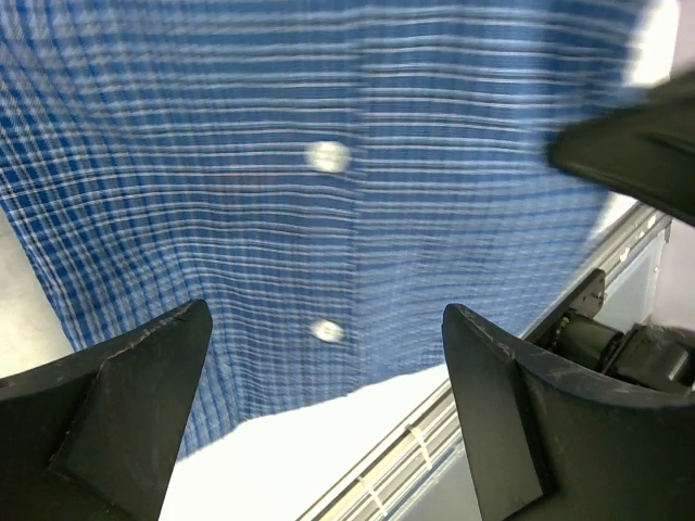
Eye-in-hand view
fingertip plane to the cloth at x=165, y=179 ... 0.048 m
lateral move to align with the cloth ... 0.063 m left
